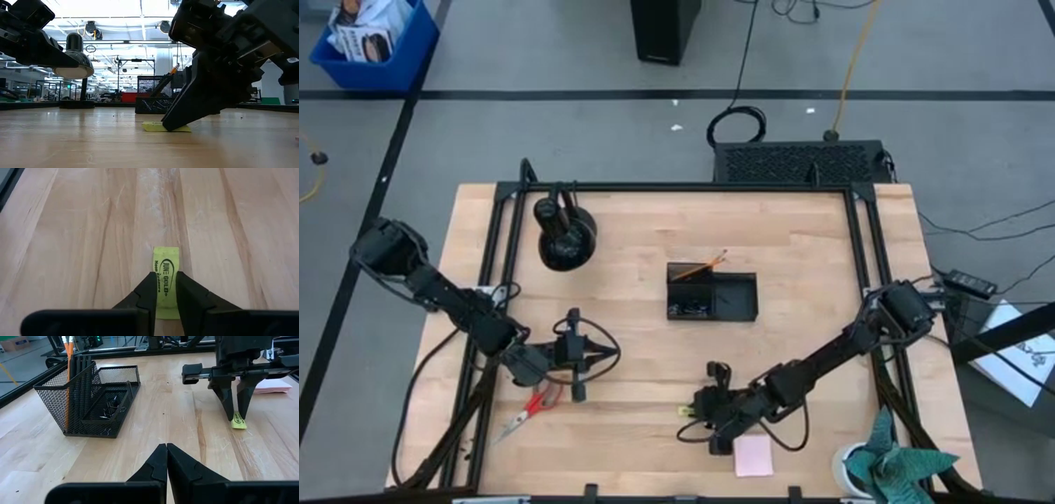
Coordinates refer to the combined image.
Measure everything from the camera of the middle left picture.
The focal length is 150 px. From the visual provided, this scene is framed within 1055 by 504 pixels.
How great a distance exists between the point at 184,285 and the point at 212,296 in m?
0.018

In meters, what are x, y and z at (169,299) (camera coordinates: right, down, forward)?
(0.013, 0.031, 0.099)

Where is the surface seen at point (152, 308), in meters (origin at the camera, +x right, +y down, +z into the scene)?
(0.001, 0.025, 0.067)

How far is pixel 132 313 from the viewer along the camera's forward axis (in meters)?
0.035

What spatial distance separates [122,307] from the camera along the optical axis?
60 millimetres

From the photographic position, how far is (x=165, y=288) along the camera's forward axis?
0.331 ft

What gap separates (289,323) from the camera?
0.116 feet

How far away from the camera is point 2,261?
126 mm

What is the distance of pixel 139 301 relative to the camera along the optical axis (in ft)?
0.211

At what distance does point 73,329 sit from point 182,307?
0.063 meters

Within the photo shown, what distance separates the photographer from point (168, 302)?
0.325ft

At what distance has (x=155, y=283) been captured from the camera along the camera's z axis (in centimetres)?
8.4

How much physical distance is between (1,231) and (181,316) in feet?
0.555

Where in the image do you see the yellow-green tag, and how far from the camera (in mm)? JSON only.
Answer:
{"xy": [166, 276], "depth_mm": 104}

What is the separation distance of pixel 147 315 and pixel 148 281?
33 mm
